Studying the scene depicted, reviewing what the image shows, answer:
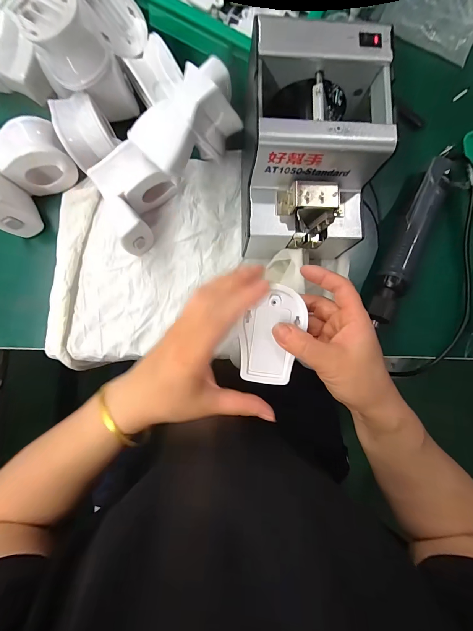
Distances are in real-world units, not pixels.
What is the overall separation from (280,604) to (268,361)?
0.289 m

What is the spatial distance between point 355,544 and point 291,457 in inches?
4.56

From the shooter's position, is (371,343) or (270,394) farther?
(270,394)

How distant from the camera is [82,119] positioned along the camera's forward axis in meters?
0.323

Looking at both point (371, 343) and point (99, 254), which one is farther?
point (99, 254)

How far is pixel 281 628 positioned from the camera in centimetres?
30.8

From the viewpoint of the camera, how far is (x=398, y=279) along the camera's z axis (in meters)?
0.351

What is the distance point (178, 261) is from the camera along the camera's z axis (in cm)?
37.2

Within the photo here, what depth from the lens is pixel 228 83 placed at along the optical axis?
13.31 inches

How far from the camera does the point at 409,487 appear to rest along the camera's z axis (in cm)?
27.6

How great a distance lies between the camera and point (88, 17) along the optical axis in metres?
0.326

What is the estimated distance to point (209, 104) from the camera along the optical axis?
0.290m

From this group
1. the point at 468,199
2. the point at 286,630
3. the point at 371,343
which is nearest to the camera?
the point at 371,343

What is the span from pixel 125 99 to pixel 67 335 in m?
0.298

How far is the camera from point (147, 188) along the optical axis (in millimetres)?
328

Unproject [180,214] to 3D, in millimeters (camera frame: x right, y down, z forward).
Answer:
(-73, -133, 376)

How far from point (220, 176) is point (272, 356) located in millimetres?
256

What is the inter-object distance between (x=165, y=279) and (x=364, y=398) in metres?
0.264

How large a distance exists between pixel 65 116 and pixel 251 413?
14.96 inches

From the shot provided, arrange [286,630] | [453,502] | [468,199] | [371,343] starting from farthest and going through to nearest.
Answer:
1. [468,199]
2. [286,630]
3. [453,502]
4. [371,343]

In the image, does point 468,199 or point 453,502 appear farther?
point 468,199

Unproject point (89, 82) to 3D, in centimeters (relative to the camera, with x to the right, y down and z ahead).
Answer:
(-16.4, -26.0, 31.8)

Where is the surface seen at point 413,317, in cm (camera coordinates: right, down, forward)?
(25.4, 0.4, 40.9)
